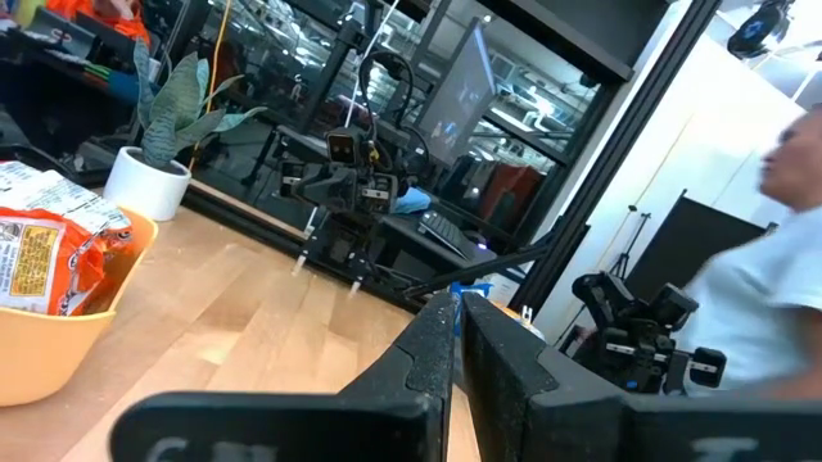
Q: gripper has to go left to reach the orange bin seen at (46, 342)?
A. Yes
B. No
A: A.
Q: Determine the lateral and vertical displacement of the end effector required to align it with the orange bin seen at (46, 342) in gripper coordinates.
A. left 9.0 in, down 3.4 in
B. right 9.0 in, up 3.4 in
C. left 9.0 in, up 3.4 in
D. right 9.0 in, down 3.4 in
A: A.
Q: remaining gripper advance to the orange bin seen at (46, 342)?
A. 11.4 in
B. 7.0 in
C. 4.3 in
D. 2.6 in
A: C.
